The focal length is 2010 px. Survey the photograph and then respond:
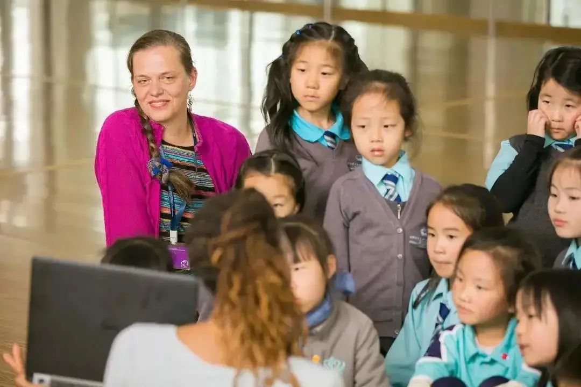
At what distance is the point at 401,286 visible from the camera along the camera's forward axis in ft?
23.5

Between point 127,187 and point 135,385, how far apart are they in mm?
3026

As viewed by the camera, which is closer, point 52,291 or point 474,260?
point 52,291

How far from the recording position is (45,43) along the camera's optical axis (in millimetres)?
23094

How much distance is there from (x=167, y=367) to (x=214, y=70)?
16.1m

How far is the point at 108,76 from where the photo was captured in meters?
20.0

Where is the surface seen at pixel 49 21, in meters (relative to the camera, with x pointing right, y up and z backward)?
(-3.01, 2.15, -25.06)

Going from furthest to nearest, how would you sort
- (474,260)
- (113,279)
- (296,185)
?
(296,185)
(474,260)
(113,279)

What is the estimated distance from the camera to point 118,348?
4.49 meters

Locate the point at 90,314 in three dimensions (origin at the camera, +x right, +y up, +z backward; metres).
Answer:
(-0.50, -0.30, -4.99)

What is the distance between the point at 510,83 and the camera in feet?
63.3

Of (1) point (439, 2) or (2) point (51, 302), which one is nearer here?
(2) point (51, 302)

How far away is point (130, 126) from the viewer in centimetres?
765

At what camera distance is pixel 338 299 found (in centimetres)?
636

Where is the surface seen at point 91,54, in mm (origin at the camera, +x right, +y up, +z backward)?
(-2183, 1523, -22016)

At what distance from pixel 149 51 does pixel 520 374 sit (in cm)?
231

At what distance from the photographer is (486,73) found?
20.4 metres

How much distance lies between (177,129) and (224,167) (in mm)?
276

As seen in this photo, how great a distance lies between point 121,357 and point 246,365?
1.13 ft

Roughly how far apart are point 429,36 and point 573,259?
57.4 ft

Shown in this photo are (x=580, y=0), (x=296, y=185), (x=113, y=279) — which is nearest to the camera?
(x=113, y=279)

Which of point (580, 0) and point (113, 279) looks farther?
point (580, 0)

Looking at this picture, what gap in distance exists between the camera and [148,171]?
7508 millimetres
